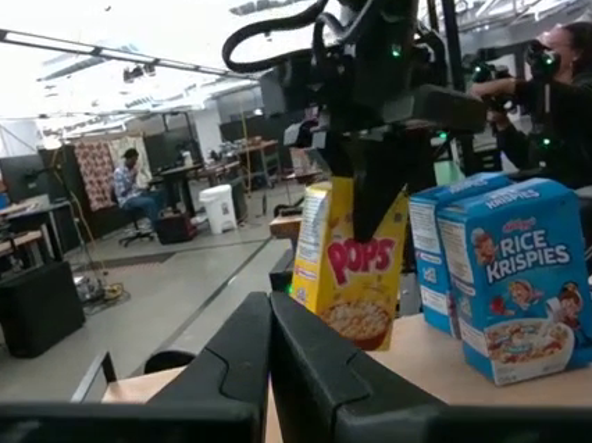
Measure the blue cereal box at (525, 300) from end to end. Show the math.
Real size ≈ 12.8 cm
Edges: (503, 189), (540, 374)
Size in pixels = sqrt((540 - 503)^2 + (374 - 189)^2) = 189 px
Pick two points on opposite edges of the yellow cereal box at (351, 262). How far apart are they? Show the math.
Real size ≈ 7.7 cm
Edges: (297, 255), (399, 269)
Size in pixels = sqrt((399 - 297)^2 + (269 - 255)^2) = 103 px
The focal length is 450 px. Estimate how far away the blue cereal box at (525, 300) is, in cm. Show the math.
Depth = focal length * real size / size in pixels = 450 * 12.8 / 189 = 30.5 cm
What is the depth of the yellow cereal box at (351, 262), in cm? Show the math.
Depth = focal length * real size / size in pixels = 450 * 7.7 / 103 = 33.6 cm
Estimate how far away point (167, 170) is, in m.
5.922
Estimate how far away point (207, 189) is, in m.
6.072
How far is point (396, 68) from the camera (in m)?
0.315
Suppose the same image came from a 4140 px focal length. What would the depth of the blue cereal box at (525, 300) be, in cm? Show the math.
Depth = focal length * real size / size in pixels = 4140 * 12.8 / 189 = 280.4 cm
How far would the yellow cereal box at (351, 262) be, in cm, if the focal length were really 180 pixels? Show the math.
Depth = focal length * real size / size in pixels = 180 * 7.7 / 103 = 13.5 cm
